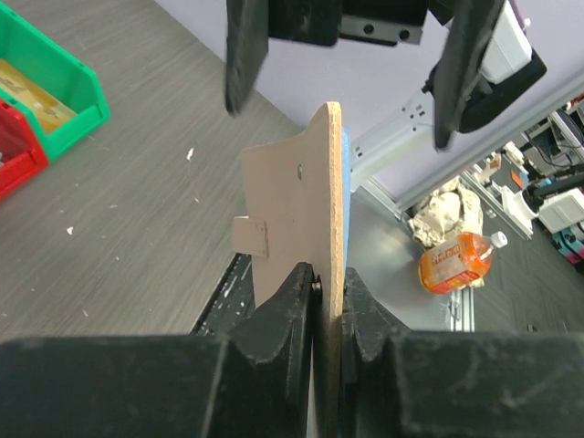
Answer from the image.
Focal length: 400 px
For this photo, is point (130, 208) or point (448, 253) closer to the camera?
point (130, 208)
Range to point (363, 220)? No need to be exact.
87 cm
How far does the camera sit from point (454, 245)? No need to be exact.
82 cm
